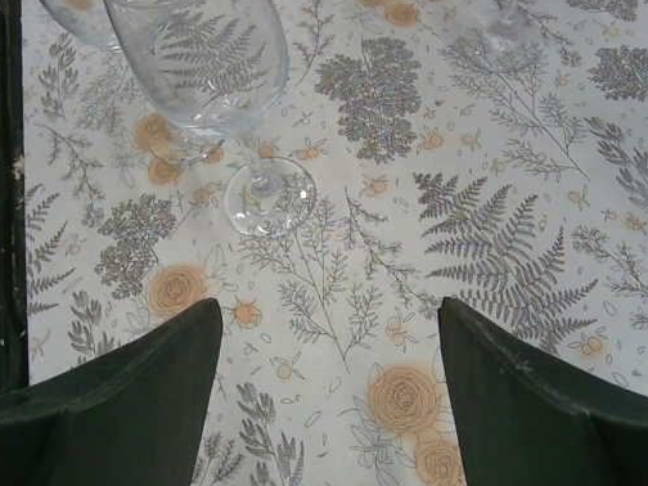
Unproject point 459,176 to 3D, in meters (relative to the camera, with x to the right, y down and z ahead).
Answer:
(0.101, -0.049, 0.373)

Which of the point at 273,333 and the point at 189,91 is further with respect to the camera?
the point at 273,333

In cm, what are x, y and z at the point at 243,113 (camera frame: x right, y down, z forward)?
(-4.0, -6.4, 25.2)

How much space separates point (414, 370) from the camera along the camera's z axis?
31.6 centimetres

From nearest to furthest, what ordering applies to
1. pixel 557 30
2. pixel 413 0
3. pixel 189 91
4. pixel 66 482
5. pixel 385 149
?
pixel 66 482
pixel 189 91
pixel 385 149
pixel 557 30
pixel 413 0

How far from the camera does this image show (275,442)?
1.004 feet

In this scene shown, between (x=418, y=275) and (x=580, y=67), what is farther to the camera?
(x=580, y=67)

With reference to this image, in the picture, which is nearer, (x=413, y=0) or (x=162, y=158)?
(x=162, y=158)

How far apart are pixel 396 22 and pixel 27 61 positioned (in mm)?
345

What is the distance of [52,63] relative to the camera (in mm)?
471

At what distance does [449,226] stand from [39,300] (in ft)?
0.981

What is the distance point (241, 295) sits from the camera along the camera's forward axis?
0.351m

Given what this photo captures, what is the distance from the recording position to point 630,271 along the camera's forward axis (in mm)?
328

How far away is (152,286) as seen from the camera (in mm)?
361

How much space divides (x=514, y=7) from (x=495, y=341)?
1.401 ft

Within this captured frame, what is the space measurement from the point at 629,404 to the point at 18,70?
0.555 metres

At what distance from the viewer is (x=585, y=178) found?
36.2 centimetres

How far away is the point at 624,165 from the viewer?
1.188 feet

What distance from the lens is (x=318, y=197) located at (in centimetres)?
37.8

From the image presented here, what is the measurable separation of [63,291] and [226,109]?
0.210 m

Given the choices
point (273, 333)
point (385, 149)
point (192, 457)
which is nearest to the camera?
point (192, 457)

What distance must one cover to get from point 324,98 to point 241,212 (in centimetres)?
12.3

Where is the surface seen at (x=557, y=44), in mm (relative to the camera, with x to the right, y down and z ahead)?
(196, -167, 418)
